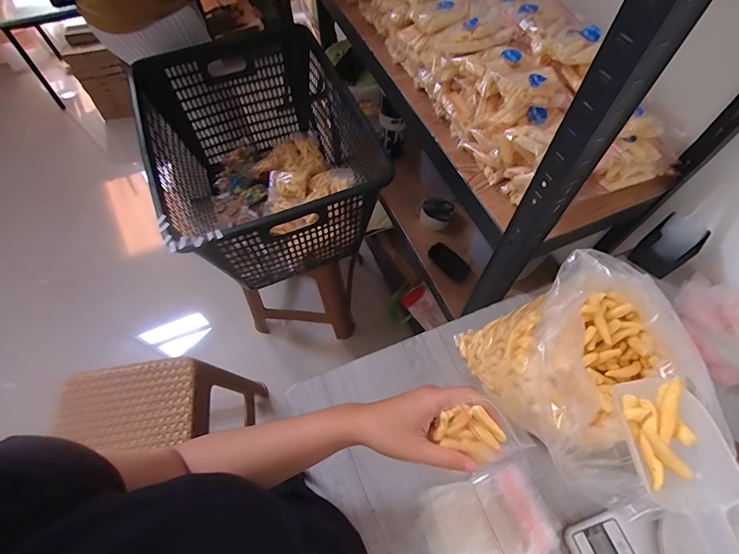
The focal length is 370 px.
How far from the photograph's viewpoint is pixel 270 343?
4.599ft

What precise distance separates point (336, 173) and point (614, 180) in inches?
21.90

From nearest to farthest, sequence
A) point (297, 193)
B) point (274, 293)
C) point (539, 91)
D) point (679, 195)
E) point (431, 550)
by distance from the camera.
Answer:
point (431, 550) → point (539, 91) → point (679, 195) → point (297, 193) → point (274, 293)

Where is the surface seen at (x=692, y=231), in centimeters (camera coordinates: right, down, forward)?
(49.9, -7.1, 57.8)

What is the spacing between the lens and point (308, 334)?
1401 mm

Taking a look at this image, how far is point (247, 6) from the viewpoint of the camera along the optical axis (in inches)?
92.11

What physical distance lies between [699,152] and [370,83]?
77.8 centimetres

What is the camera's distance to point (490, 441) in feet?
1.01

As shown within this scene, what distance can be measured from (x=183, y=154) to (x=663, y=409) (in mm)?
1100

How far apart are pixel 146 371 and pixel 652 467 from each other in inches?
35.83

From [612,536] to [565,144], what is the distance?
0.45m

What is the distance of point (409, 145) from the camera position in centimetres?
110.9

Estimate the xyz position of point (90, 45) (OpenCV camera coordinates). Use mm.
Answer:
(-1277, -1062, 1713)

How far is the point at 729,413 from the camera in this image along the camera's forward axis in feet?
1.74

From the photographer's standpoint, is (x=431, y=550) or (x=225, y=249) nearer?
(x=431, y=550)

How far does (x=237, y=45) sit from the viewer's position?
97.9cm

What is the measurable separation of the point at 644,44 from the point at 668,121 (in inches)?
13.95

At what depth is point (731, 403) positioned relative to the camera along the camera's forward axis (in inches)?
21.15

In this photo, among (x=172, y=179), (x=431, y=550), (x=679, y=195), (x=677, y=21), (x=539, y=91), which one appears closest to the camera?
(x=677, y=21)

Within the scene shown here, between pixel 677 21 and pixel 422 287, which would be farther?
pixel 422 287

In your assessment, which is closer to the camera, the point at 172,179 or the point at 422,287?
the point at 172,179

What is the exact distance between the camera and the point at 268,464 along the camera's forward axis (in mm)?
348

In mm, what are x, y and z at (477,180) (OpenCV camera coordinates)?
(173, -154, 600)
